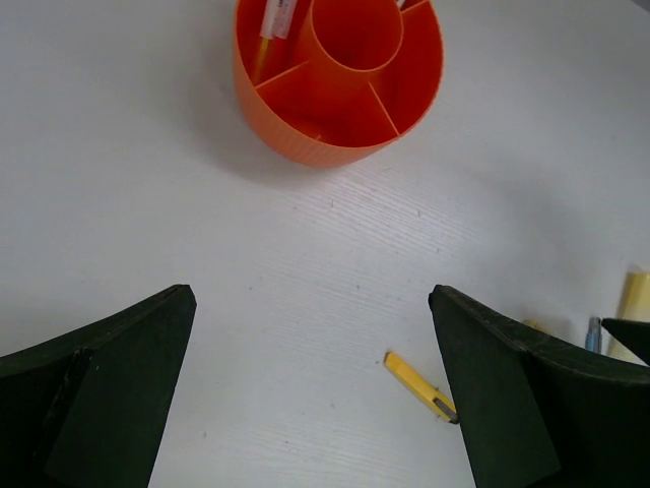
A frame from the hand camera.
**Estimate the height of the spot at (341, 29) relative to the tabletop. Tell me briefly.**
It's 3.1 inches up.

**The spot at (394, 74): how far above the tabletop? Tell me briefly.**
It's 2.1 inches up.

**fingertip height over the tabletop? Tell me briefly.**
The tips are 8.0 inches up.

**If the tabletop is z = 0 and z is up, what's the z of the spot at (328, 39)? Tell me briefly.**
It's 2.6 inches up.

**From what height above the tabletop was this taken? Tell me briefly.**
The camera is at 13.7 inches.

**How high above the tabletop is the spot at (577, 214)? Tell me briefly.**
It's 0.0 inches up.

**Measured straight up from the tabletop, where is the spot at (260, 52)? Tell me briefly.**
It's 2.4 inches up.

